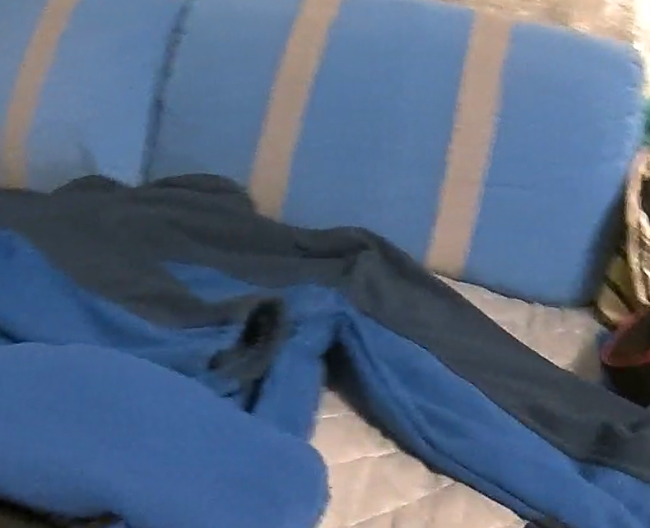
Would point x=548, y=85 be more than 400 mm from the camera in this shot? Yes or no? Yes.
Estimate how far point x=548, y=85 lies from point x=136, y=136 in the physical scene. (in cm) Approximately 50.2 cm.
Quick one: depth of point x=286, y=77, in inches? Approximately 27.6 in.
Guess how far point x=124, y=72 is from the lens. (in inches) Approximately 29.6 in.
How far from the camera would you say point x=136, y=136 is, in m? Approximately 0.759 m.
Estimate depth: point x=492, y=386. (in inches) Approximately 18.1 in.
